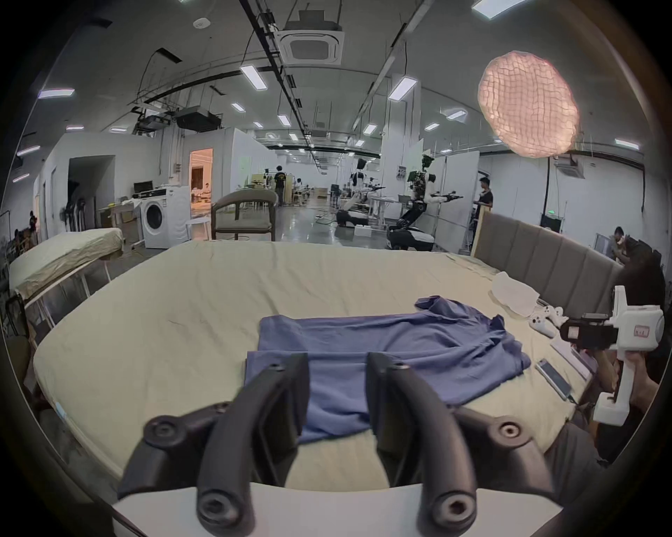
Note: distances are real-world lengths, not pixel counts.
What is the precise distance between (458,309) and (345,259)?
540mm

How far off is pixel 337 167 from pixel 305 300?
816.3cm

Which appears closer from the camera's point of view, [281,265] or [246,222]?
[281,265]

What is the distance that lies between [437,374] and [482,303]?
46.8cm

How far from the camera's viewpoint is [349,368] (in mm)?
336

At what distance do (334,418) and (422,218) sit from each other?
176.60 inches

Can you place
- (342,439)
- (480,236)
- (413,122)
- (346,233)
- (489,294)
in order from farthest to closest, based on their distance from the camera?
(413,122) → (346,233) → (480,236) → (489,294) → (342,439)

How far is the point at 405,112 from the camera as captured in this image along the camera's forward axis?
4.881 m

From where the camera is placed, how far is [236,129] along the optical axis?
543.7cm

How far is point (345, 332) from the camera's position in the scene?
440 millimetres

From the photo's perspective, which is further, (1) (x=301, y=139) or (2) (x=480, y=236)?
(1) (x=301, y=139)

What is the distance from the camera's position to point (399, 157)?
548.7cm

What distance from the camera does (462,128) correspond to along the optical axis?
21.005ft

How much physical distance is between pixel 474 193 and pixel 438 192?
721 mm

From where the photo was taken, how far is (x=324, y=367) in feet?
1.104

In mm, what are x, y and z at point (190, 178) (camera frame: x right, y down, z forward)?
(-5730, -3556, 5870)

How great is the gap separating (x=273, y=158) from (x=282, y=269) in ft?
27.523

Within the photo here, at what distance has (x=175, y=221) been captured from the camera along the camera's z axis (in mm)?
2116

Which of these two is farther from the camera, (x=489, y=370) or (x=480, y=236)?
(x=480, y=236)

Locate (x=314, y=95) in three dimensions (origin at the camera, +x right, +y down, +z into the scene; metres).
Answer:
(-0.884, -6.988, 5.927)

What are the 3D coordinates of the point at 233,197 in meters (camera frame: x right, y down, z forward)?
(-1.045, -0.730, 1.763)

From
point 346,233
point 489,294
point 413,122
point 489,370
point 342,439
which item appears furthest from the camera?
point 413,122

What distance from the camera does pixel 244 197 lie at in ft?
5.973
